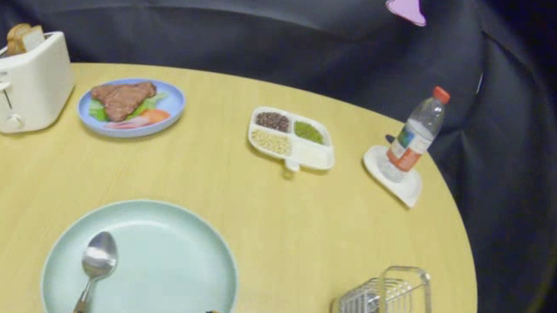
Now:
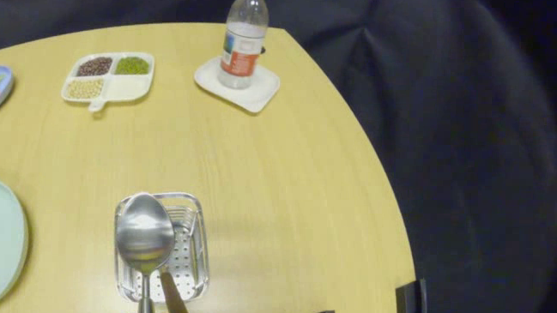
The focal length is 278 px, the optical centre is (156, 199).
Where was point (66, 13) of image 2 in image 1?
[224, 52]
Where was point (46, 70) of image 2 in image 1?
[216, 107]
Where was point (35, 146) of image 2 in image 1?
[223, 187]
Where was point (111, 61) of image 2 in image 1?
[288, 120]
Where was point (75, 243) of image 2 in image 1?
[276, 307]
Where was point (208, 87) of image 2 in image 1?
[374, 173]
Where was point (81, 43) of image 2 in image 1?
[244, 89]
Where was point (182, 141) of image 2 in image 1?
[362, 221]
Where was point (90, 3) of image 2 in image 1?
[250, 51]
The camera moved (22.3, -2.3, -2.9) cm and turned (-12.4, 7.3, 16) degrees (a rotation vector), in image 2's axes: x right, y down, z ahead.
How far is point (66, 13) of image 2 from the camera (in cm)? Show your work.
Same point in image 1: (224, 52)
Lens distortion: too large to triangulate
Estimated depth: about 60.8 cm
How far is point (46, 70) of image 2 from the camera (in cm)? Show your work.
Same point in image 1: (216, 107)
Lens distortion: too large to triangulate
Estimated depth: about 51.4 cm
